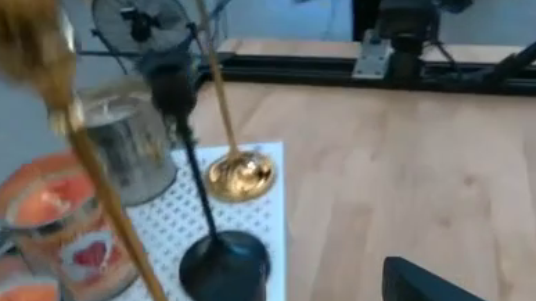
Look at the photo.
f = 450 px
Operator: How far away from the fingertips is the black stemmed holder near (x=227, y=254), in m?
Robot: 0.214m
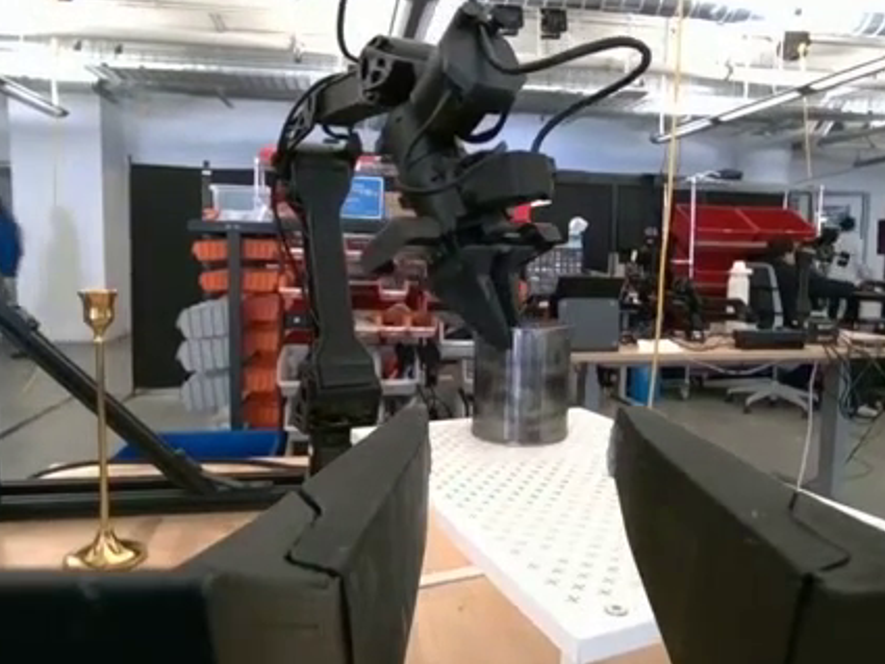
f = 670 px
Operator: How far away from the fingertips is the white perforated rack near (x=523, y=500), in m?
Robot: 0.291m
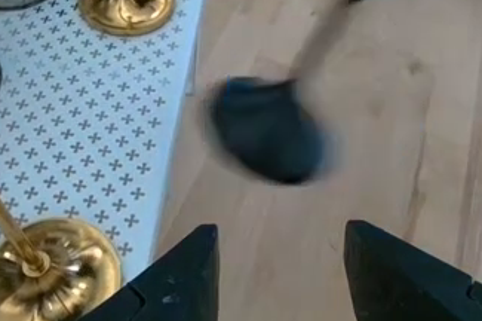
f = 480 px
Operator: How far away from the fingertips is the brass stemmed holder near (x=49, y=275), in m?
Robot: 0.145m
